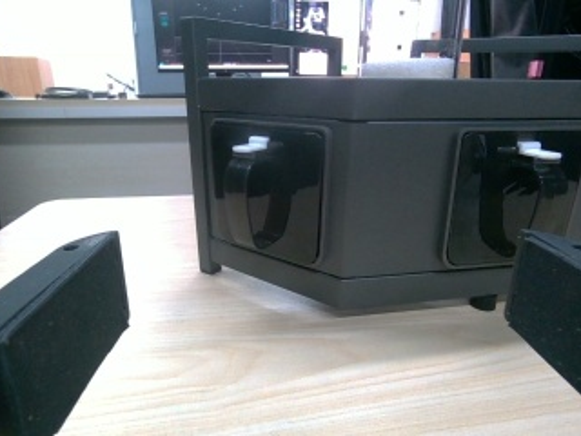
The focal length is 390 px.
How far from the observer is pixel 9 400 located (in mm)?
57

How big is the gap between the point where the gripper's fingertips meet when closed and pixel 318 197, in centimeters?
12.5

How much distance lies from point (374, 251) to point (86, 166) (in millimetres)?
1517

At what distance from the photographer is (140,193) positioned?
1.56 m

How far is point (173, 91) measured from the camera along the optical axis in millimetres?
1874

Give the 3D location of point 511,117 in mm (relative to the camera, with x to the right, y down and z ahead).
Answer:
(126, -58, 230)

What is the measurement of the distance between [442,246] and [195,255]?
8.36 inches

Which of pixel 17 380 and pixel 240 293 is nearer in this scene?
pixel 17 380

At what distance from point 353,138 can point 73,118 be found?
150.7cm

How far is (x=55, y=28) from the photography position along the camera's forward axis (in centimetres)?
359.2

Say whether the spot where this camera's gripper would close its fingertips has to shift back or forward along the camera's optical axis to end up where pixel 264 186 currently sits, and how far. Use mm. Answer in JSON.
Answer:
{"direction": "forward", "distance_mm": 126}

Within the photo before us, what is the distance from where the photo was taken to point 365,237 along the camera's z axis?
0.24 m

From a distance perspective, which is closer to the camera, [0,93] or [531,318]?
[531,318]

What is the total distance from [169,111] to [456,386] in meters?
1.47

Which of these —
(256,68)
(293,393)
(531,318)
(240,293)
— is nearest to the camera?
(531,318)

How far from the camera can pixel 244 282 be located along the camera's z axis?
1.009 feet

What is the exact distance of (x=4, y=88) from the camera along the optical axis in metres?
3.42

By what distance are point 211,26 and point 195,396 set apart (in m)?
0.23

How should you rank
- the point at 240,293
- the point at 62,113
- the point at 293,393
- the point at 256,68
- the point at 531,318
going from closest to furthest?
the point at 531,318 → the point at 293,393 → the point at 240,293 → the point at 62,113 → the point at 256,68

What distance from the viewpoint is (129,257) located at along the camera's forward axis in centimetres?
34.7

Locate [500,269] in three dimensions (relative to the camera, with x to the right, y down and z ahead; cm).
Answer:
(14.0, 3.5, 26.8)

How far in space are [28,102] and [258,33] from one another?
140.7 centimetres

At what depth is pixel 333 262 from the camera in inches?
9.65

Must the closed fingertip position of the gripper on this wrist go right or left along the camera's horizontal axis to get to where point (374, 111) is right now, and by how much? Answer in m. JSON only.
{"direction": "right", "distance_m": 0.040}

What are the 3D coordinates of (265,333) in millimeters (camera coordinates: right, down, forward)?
(-15, 71, 241)

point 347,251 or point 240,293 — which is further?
point 240,293

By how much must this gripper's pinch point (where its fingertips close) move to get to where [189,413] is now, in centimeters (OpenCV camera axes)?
(-5.2, 8.3, 6.4)
